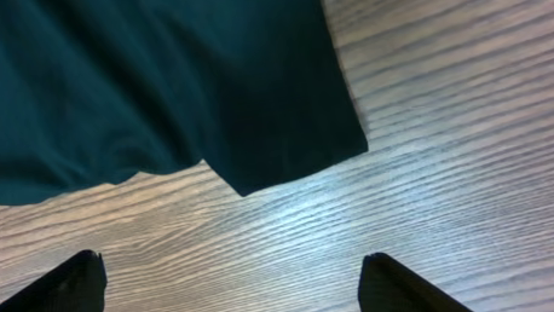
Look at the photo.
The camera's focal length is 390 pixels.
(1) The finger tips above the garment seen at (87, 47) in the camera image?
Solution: no
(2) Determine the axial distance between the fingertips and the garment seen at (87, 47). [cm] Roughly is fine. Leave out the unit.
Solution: 13
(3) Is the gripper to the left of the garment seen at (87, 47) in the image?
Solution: no
